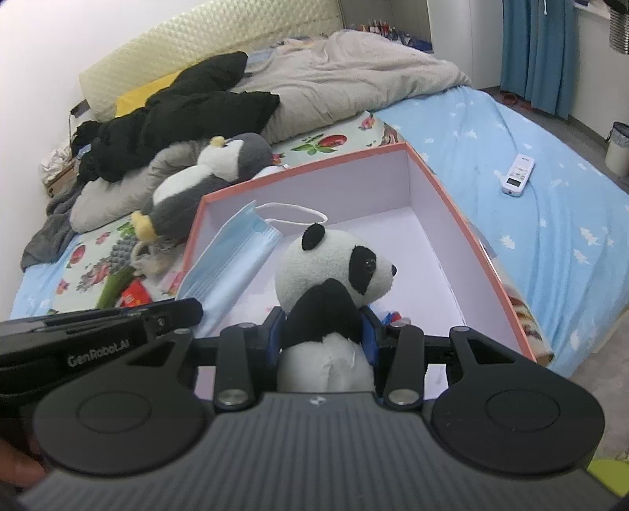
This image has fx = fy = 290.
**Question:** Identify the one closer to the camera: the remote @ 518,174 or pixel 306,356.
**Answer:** pixel 306,356

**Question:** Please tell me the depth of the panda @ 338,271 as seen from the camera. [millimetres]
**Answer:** approximately 124 mm

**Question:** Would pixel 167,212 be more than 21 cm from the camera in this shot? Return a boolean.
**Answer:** true

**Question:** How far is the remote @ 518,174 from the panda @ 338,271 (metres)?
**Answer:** approximately 0.503 m

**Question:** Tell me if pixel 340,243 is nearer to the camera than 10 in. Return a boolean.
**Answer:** true

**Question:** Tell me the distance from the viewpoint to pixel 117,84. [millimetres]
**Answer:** approximately 1384 mm

